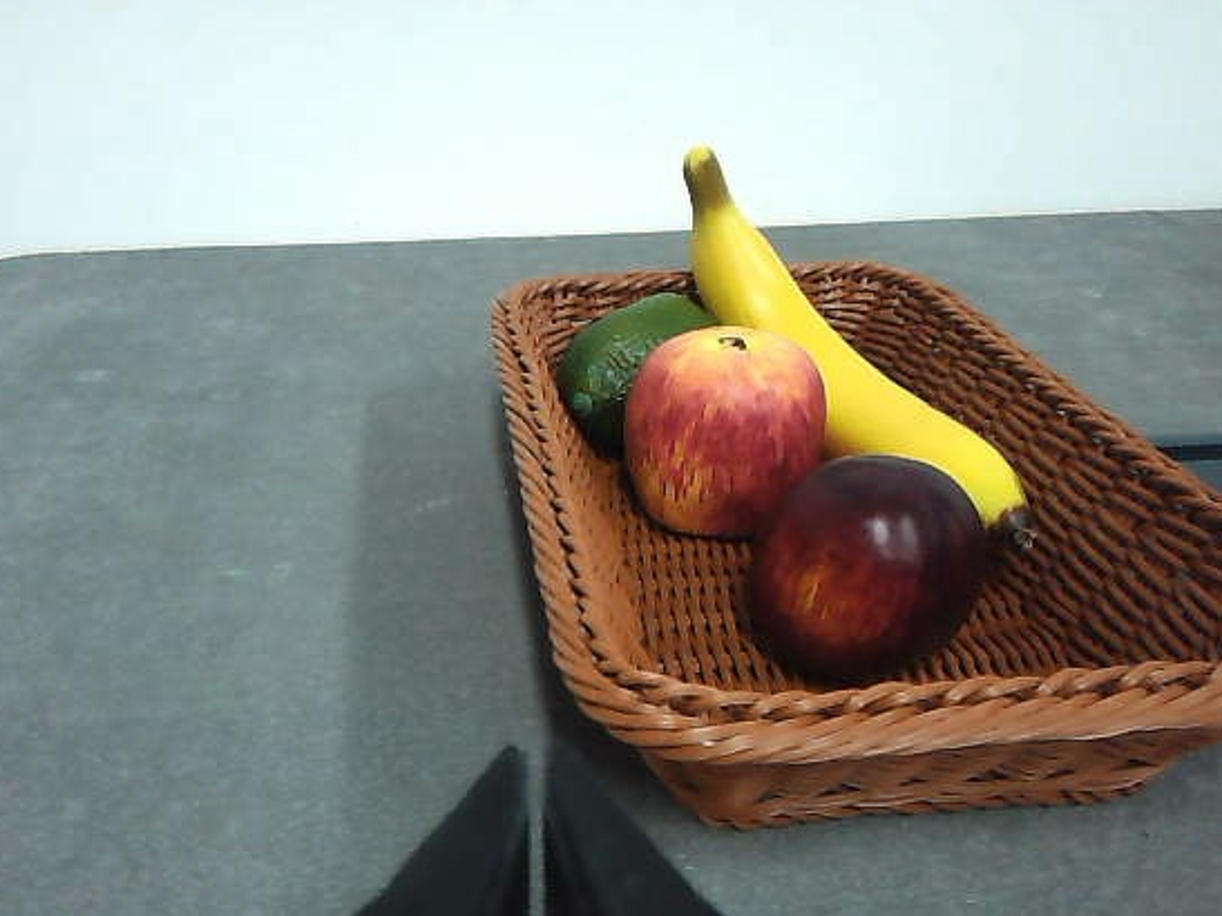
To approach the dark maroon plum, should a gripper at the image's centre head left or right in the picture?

Right

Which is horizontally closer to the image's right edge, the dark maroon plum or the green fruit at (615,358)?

The dark maroon plum

